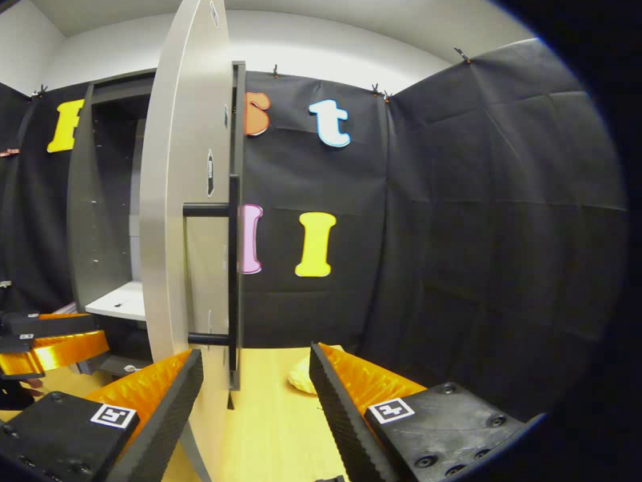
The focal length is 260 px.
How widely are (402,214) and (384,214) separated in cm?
8.3

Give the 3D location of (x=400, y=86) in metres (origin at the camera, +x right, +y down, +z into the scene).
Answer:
(0.509, -0.923, 1.140)

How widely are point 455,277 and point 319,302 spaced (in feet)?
1.761

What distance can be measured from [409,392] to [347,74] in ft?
4.515

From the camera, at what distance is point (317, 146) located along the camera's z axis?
96.2 cm

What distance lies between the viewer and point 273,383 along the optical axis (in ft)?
2.190

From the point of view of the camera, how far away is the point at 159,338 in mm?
108

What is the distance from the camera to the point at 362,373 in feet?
0.335

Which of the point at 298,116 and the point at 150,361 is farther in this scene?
the point at 298,116

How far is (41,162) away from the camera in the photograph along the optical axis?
0.558 metres

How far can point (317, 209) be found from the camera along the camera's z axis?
0.975 meters

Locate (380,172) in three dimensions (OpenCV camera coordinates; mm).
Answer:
(275, -328, 1072)

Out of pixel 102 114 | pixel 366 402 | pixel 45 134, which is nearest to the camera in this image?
pixel 366 402

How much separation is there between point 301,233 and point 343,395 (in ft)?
2.893

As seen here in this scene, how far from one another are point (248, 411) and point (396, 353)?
649 millimetres

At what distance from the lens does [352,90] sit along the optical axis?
1005 mm

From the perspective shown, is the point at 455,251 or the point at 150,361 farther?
the point at 455,251

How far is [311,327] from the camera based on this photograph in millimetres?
1010

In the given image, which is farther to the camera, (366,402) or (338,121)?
(338,121)

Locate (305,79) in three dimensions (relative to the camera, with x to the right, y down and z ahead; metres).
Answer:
(-0.010, -0.794, 0.929)

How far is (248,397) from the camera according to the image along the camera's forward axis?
58.5cm

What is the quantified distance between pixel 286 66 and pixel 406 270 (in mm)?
1129

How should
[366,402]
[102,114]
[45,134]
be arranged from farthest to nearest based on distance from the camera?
[45,134], [102,114], [366,402]
